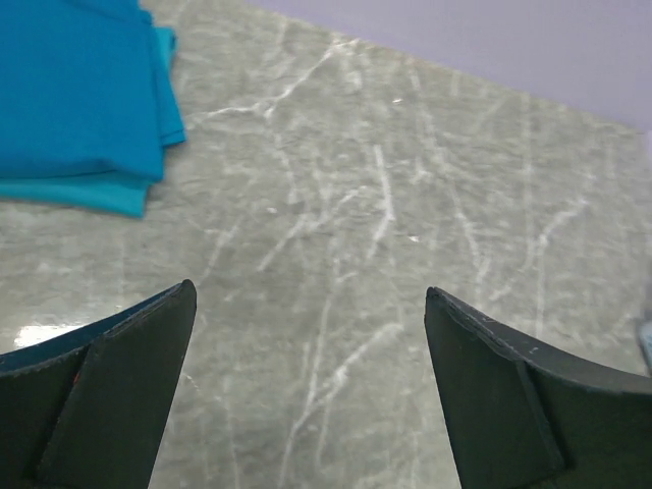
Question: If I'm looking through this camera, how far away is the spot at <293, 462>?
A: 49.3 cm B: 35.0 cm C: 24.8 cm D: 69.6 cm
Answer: B

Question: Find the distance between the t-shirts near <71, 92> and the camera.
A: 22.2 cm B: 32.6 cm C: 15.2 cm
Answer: B

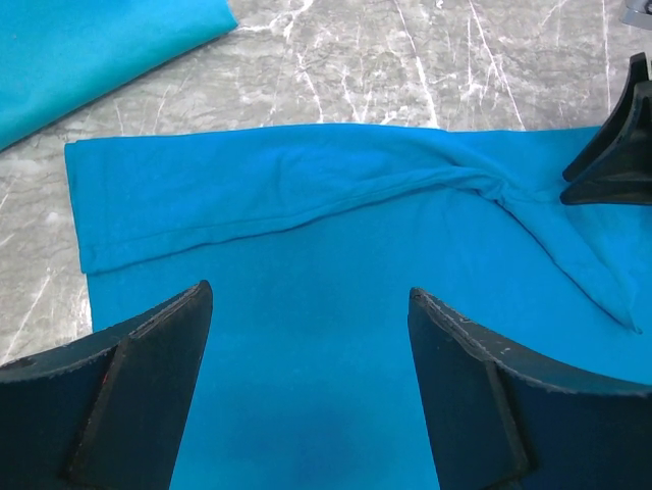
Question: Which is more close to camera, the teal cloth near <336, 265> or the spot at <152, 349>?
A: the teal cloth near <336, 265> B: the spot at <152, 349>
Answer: B

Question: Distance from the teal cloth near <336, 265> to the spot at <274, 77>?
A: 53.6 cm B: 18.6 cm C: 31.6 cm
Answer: B

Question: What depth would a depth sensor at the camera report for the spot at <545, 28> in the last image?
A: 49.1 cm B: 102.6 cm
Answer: A

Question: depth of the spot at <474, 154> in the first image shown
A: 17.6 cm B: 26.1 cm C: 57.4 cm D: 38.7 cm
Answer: C

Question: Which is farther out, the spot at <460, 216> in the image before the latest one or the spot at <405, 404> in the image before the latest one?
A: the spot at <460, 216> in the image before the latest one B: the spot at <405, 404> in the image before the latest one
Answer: A

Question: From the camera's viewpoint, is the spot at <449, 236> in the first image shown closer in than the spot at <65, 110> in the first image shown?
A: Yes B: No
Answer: B

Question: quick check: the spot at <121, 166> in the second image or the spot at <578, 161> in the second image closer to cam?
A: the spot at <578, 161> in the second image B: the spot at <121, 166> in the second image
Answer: B

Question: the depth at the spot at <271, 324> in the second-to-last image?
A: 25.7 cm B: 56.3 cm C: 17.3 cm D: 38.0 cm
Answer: D

